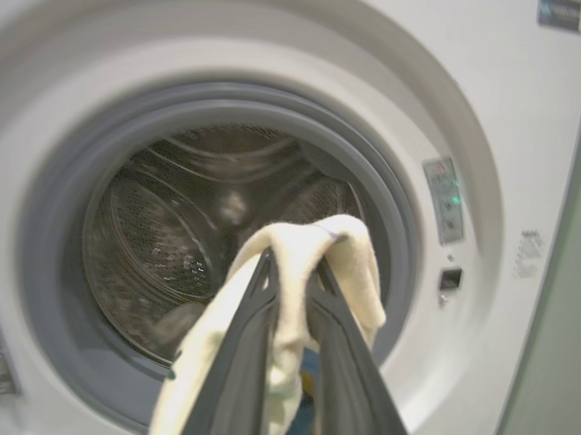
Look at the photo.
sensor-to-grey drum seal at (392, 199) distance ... 23.9 centimeters
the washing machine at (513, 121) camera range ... 21.9 centimeters
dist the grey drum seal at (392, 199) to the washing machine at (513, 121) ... 10.9 centimeters
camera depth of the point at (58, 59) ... 18.7 centimeters
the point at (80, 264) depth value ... 25.8 centimeters
